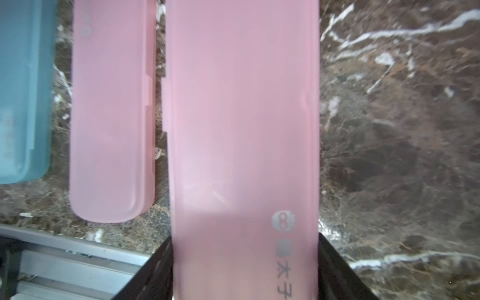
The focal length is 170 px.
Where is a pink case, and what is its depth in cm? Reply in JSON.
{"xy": [112, 144], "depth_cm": 14.7}
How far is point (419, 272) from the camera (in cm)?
13.2
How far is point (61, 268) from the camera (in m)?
0.17
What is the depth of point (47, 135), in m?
0.18
